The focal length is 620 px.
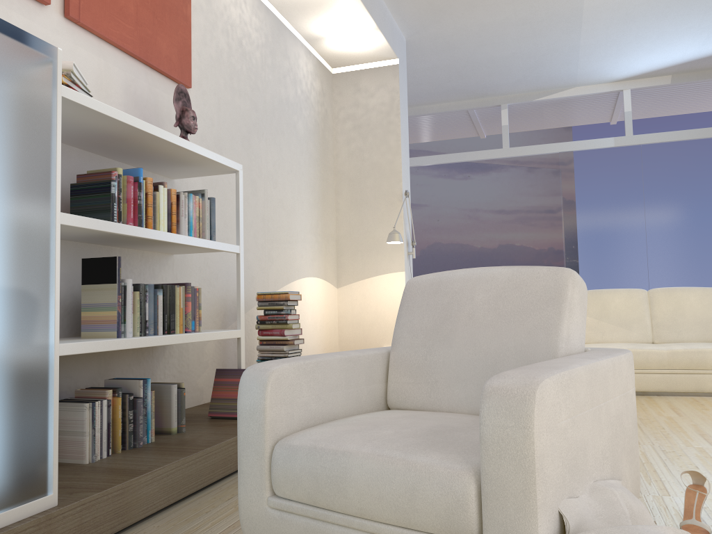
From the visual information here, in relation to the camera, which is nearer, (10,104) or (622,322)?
(10,104)

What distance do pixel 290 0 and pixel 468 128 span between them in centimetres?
511

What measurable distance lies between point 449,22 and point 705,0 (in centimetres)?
241

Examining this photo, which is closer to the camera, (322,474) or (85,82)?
(322,474)

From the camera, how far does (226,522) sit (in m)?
2.13

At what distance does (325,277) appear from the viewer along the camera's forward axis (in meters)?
5.96

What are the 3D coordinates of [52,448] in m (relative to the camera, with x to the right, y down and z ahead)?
(-0.90, 0.54, 1.82)

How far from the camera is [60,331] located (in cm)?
276

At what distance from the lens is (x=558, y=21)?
624 centimetres

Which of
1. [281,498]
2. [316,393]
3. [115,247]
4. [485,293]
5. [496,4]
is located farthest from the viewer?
[496,4]

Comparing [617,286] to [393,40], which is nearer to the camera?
[393,40]

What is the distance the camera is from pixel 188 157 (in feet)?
10.3

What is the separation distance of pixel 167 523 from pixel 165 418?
2.64 ft

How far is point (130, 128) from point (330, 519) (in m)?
1.85

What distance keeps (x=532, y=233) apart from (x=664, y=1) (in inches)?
350

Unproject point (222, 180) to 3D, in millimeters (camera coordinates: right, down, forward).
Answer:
(-903, -587, 4180)

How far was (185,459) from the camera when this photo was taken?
2.41 metres

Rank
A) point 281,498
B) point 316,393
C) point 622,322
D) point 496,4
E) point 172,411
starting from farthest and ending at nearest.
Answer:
point 496,4
point 622,322
point 172,411
point 316,393
point 281,498

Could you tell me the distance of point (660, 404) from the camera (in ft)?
14.4

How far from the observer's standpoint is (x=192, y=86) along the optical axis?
3.88 meters

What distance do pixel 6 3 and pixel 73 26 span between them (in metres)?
0.38

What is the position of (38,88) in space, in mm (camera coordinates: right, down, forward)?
(-945, -531, 1835)

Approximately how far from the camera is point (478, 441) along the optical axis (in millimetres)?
1550
